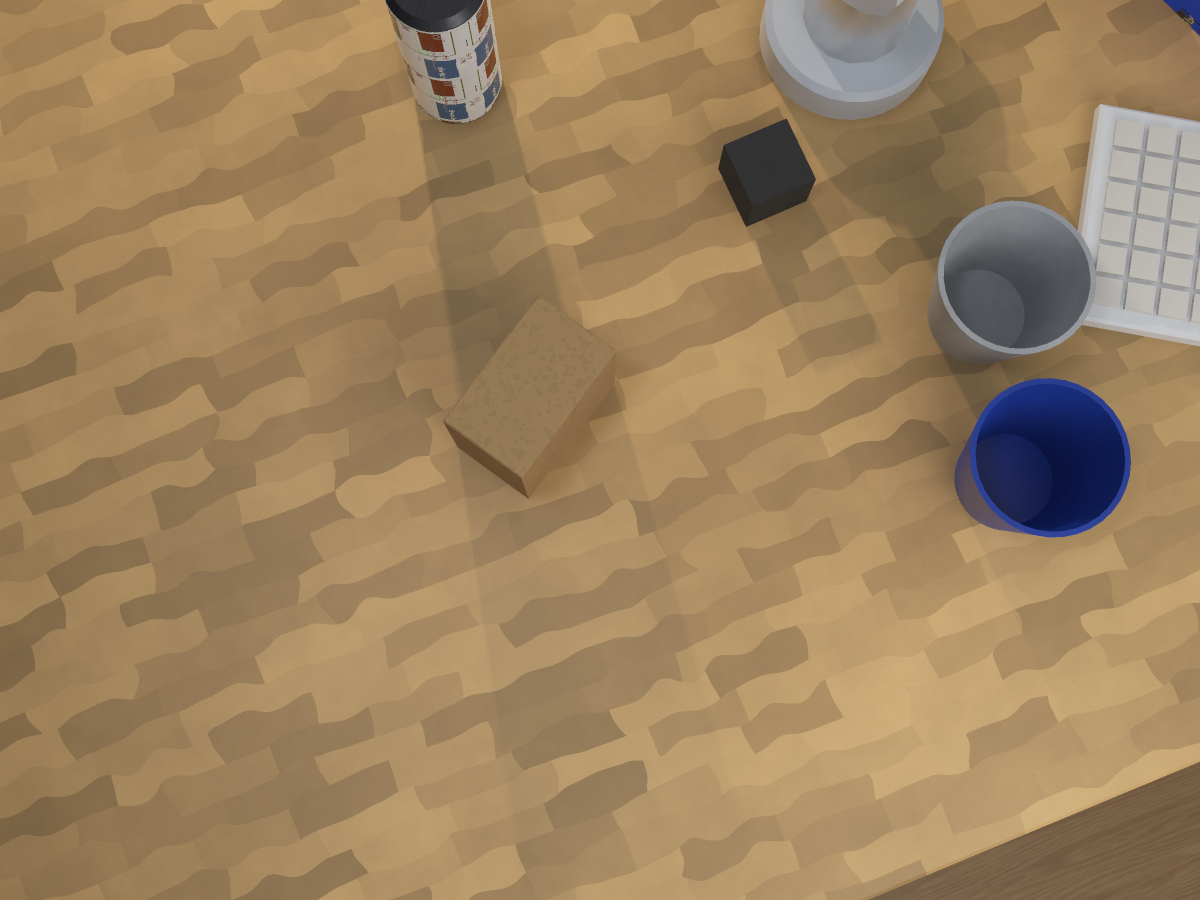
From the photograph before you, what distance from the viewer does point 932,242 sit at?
0.876 meters

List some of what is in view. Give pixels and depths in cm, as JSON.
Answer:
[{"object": "cup", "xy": [1044, 460], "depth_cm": 85.3}]

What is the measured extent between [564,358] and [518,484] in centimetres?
7.8

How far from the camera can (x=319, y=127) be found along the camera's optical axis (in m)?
0.886

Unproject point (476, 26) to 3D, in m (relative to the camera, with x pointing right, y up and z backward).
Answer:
(-0.063, 0.218, -0.774)

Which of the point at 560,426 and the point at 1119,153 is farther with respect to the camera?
the point at 1119,153

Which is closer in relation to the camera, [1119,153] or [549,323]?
[549,323]

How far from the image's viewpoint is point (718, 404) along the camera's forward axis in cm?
86.1

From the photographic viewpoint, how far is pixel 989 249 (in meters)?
0.844

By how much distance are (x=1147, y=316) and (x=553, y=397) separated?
348mm

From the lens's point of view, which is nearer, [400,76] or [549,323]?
[549,323]

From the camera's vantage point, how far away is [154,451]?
85.6cm

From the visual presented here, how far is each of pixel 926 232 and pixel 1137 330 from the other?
5.17 inches

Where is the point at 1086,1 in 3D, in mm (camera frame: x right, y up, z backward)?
(291, 268, -900)

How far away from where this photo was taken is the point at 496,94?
2.877ft

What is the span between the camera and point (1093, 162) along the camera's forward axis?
0.871 meters

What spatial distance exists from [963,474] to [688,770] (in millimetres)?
220

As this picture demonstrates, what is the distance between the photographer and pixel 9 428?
2.814 ft
